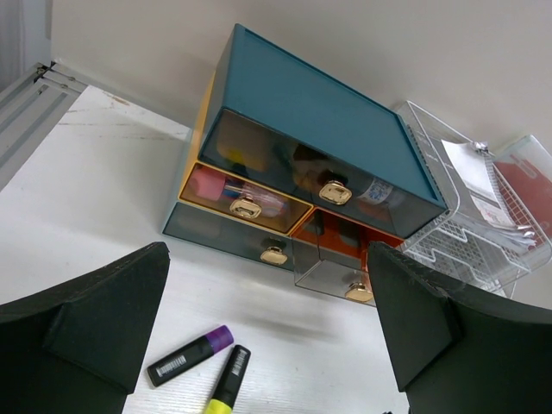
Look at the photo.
How much greater is the camera distance to the teal drawer chest @ (310, 103) than to the surface at (457, 297)? Report lengths in metres. Round it. Answer in a sentence. Compared with the surface at (457, 297), the teal drawer chest @ (310, 103) is farther from the lens by 0.37 meters.
Depth to the surface at (348, 376), please. Report lengths in metres. Round it. Answer in a sentence. The surface at (348, 376) is at a depth of 0.49 meters.
what depth is the surface at (255, 38) at
Report lengths in metres. Round it. Answer in a sentence. The surface at (255, 38) lies at roughly 0.49 meters from the camera.
